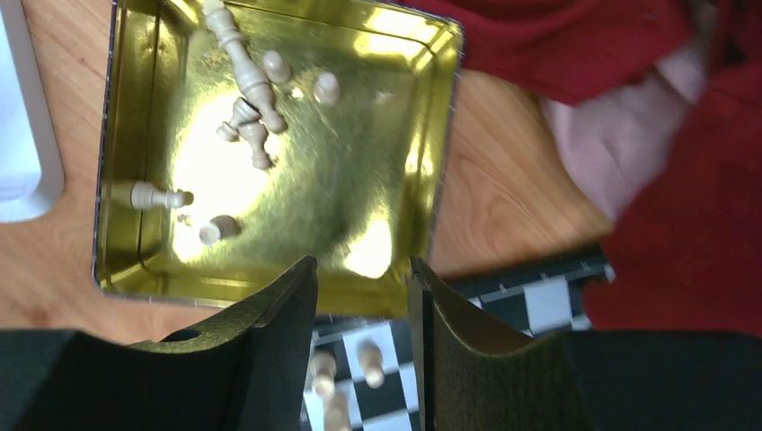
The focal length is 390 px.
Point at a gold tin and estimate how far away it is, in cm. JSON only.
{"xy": [340, 206], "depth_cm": 25.3}
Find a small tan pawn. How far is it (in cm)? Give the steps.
Position in the image: (244, 112)
Opposite edges: (220, 137), (251, 106)
Size in the image = sqrt((251 - 220)^2 + (137 - 106)^2) = 44 px
True size: about 2.7 cm
Depth = focal length * true size / size in the image = 390 * 2.7 / 44 = 23.9 cm
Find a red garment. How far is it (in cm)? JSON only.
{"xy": [564, 47], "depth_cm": 20.4}
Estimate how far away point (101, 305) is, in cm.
24.2
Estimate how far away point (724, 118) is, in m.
0.17
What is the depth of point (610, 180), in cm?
23.1
